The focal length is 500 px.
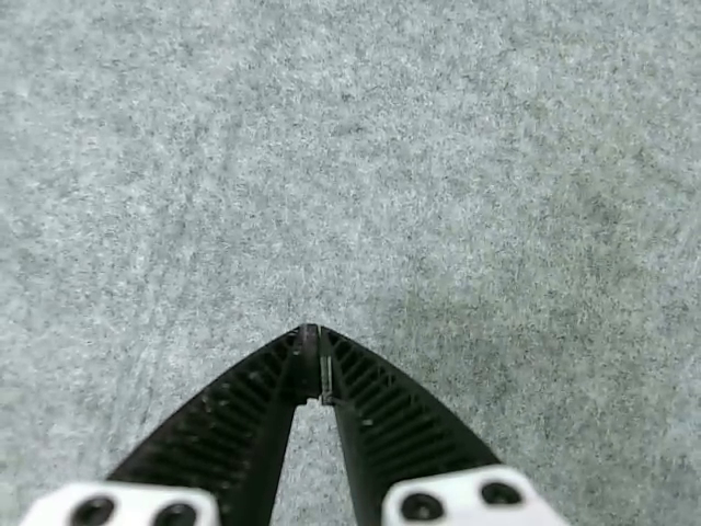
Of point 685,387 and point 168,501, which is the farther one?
point 685,387

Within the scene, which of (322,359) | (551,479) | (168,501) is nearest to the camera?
(168,501)

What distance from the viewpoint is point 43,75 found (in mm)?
199

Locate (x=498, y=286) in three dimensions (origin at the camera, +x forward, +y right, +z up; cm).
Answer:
(18.7, 6.0, -1.0)

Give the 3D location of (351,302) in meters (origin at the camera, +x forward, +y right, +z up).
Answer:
(0.185, 0.005, -0.017)

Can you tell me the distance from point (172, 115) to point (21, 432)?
0.420 ft

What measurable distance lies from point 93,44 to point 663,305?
0.800 ft

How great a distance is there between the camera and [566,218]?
0.629ft

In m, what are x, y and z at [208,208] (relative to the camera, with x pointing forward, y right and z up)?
(0.191, -0.050, 0.019)

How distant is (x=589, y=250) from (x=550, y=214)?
20 millimetres

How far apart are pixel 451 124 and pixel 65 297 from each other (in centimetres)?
16.1

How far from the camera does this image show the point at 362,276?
187 mm

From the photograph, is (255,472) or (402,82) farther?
(402,82)

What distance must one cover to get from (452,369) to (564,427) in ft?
0.143

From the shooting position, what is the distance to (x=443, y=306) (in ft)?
0.607

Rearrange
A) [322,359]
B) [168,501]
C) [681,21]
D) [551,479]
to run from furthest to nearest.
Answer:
[681,21] → [551,479] → [322,359] → [168,501]

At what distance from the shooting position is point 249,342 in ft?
0.597

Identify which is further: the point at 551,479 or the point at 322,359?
the point at 551,479

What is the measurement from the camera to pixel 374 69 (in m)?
0.202

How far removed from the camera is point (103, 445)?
0.175 m

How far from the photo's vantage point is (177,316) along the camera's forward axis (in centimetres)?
18.3

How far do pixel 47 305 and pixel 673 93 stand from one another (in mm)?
258

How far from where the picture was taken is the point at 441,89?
0.201 m
